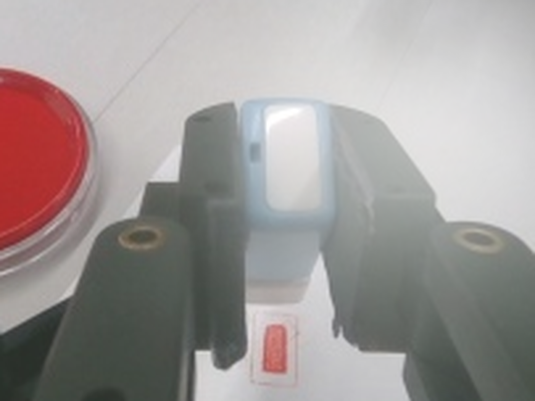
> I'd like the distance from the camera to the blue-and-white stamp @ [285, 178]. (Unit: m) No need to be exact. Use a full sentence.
The distance between the lens and the blue-and-white stamp @ [285, 178] is 0.10m.
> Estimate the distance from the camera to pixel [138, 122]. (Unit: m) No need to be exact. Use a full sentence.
The camera sees pixel [138, 122] at a depth of 0.21m.
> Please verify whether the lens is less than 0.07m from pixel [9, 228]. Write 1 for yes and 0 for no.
0
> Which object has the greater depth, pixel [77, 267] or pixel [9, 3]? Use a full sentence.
Of the two, pixel [77, 267] and pixel [9, 3], the farther is pixel [9, 3].
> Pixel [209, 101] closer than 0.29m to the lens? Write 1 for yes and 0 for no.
1
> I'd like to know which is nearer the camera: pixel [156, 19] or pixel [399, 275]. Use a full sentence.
Looking at pixel [156, 19] and pixel [399, 275], the camera sits closer to pixel [399, 275].
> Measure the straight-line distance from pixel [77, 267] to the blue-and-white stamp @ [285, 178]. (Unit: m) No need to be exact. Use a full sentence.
From pixel [77, 267] to the blue-and-white stamp @ [285, 178] it is 0.10m.
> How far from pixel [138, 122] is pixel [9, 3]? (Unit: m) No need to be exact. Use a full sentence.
The Euclidean distance from pixel [9, 3] to pixel [138, 122] measures 0.09m.
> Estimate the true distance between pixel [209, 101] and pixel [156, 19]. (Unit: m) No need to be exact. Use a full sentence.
distance from pixel [209, 101] to pixel [156, 19] is roughly 0.05m
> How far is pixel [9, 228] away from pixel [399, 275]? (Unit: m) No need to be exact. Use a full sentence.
The real-world distance between pixel [9, 228] and pixel [399, 275] is approximately 0.12m.
